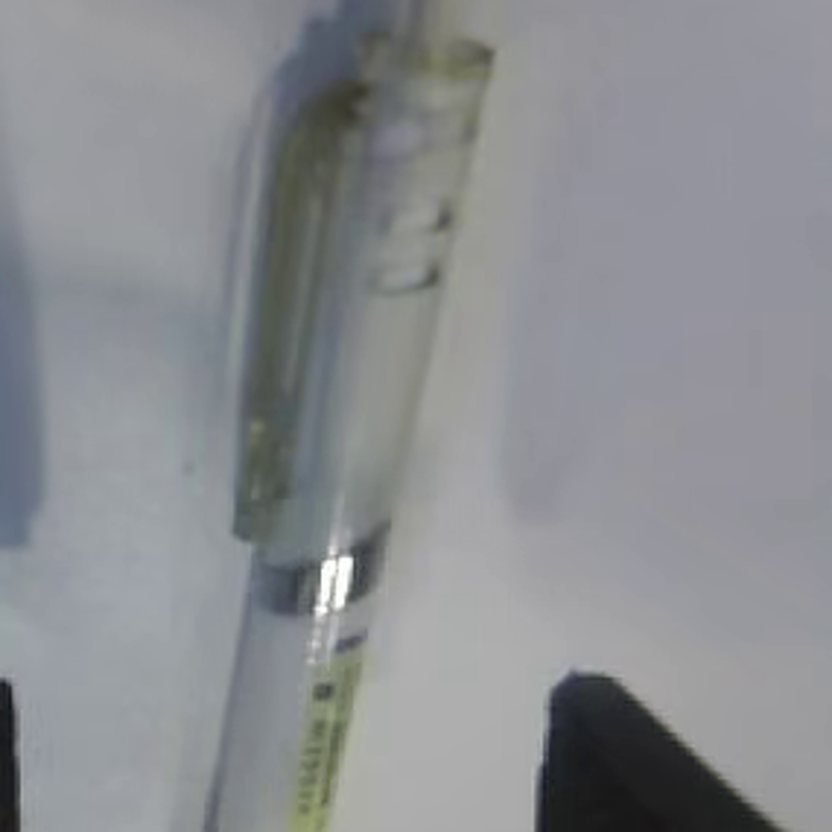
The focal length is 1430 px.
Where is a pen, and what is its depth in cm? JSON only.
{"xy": [378, 147], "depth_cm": 11.1}
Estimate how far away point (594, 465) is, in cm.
13.5
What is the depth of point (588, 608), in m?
0.143
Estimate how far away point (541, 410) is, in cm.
13.2
